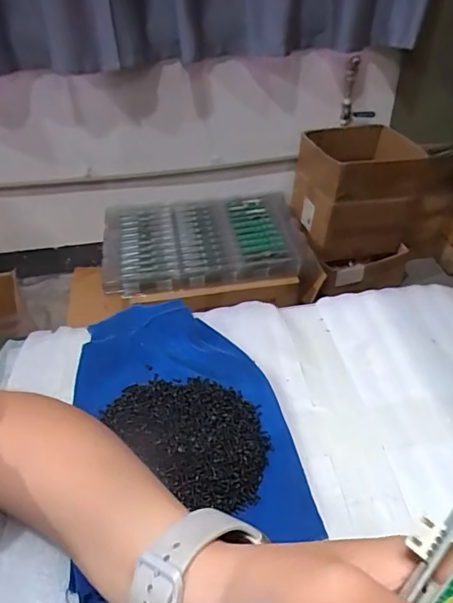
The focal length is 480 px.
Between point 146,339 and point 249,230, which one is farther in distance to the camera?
point 249,230

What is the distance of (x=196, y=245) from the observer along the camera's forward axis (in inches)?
63.61

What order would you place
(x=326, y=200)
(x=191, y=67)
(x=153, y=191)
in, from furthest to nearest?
(x=153, y=191)
(x=326, y=200)
(x=191, y=67)

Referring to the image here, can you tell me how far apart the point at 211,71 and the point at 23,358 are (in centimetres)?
113.8

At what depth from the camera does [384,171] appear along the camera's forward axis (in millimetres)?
1487

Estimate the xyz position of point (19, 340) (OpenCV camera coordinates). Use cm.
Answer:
(-20.6, 3.9, 47.4)

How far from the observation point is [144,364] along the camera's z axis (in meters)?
0.434

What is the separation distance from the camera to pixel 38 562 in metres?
0.312

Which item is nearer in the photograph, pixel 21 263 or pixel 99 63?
pixel 99 63

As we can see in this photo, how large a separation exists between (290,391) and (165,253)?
1195 mm

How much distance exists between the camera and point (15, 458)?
27.0 centimetres

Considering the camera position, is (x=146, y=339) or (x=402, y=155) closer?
(x=146, y=339)

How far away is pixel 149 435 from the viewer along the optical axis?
36.8cm

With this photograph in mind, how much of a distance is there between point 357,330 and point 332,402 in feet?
0.325

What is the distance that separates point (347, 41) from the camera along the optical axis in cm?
147.8

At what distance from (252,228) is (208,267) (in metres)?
0.249

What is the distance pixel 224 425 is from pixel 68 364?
0.596ft

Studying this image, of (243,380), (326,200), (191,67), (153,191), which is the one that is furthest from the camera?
(153,191)

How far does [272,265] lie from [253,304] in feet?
3.304

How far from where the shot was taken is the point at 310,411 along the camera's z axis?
0.395m

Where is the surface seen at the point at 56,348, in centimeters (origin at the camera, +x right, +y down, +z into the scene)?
(-16.7, 4.6, 47.0)

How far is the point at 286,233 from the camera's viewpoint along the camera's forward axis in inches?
63.10

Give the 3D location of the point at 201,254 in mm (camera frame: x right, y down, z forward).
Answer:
(-84, -159, 1601)
